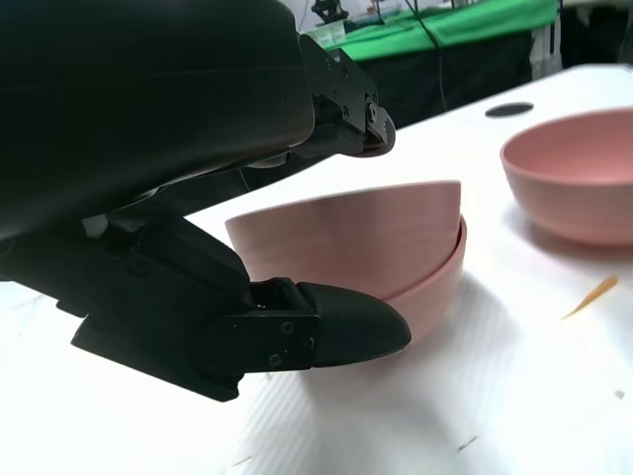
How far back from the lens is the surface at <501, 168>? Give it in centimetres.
Roughly 37.0 centimetres.

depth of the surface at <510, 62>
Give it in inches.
Roughly 36.4 inches.

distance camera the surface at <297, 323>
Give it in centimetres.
Roughly 10.3 centimetres.

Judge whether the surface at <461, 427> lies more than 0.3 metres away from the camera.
No.

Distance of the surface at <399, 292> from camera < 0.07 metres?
No.

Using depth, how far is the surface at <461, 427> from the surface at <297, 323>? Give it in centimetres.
Roughly 10.7 centimetres.

